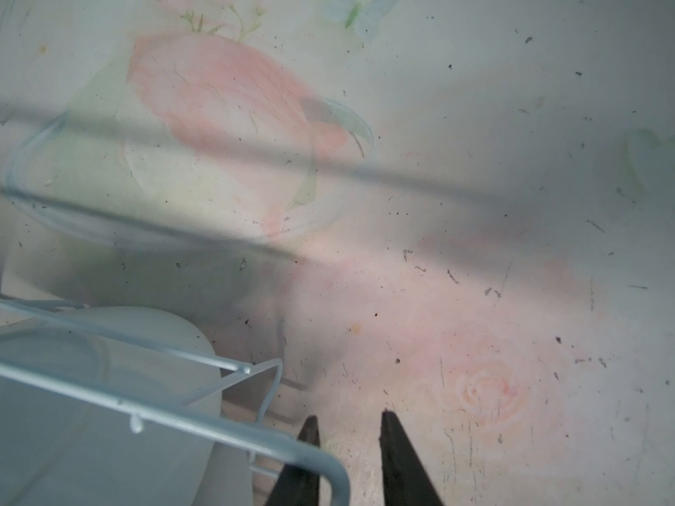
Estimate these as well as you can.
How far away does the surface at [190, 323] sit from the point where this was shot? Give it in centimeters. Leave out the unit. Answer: 20
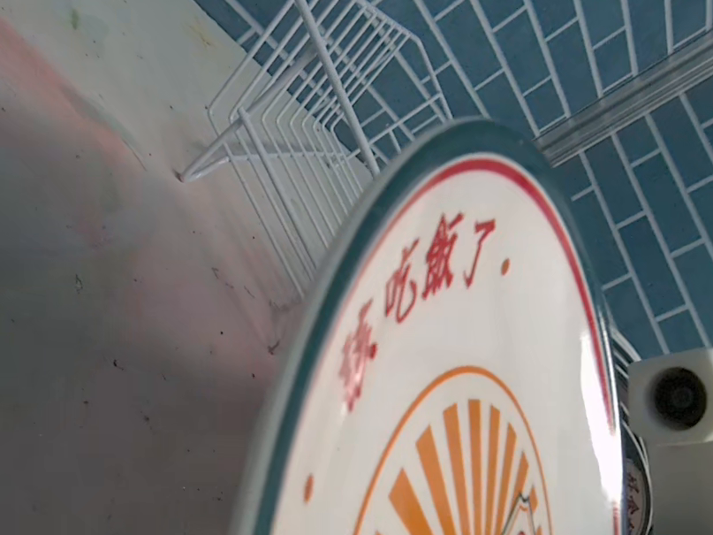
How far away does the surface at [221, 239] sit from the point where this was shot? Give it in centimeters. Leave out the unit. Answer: 38
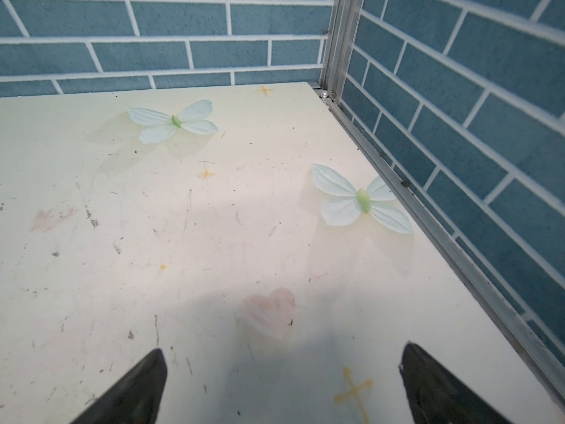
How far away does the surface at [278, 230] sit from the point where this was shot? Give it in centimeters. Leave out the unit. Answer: 21
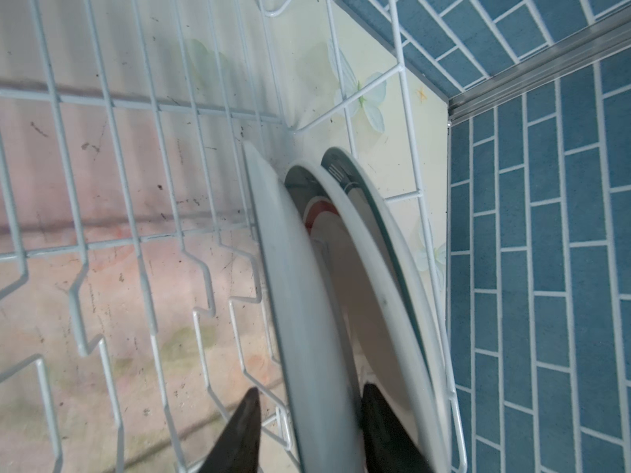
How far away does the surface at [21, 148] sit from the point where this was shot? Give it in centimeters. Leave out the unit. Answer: 15
